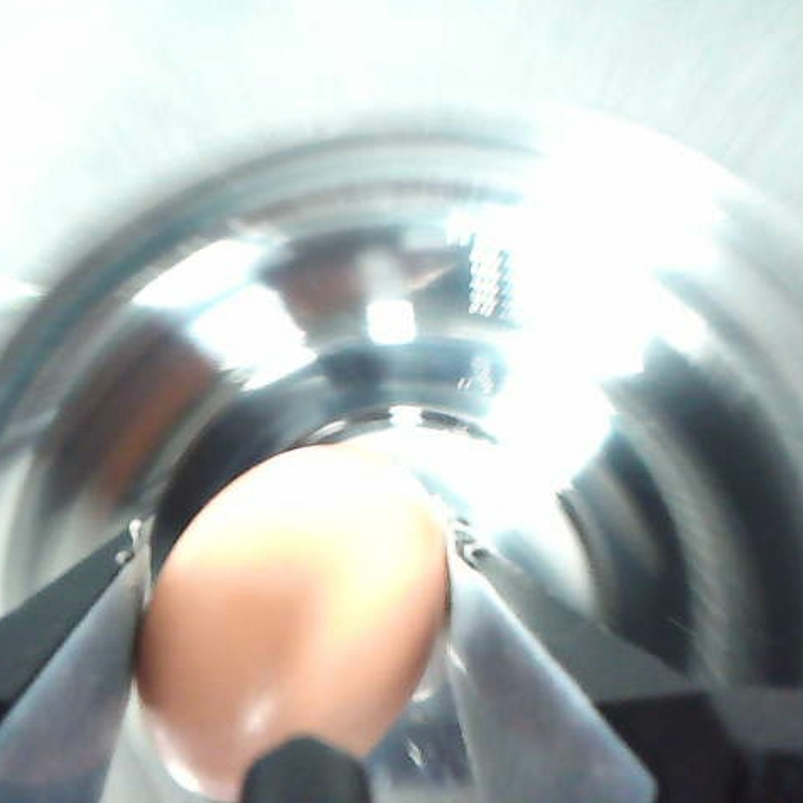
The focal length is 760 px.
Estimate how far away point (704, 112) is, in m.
0.327
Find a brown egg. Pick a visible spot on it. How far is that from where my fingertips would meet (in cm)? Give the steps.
Where the fingertips would meet: at (292, 542), depth ≈ 13.4 cm
Brown egg: at (292, 618), depth ≈ 10.4 cm
Forward = object depth − fingertip depth = 10.4 − 13.4 = -3.0 cm
Right of the fingertips ≈ 0.0 cm
Down from the fingertips ≈ 0.4 cm
Distance = √(forward² + right² + down²) = √((-3.0)² + 0.0² + 0.4²) = 3.0 cm
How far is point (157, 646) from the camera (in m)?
0.112
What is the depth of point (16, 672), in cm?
8.6
